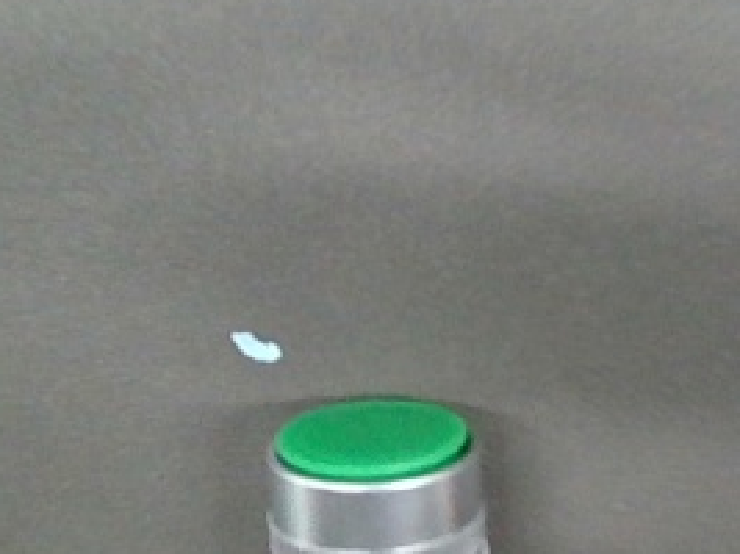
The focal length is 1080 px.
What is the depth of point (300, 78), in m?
0.135
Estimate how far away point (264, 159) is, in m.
0.138
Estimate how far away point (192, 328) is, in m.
0.145
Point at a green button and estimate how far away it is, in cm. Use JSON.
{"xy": [367, 439], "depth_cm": 13.5}
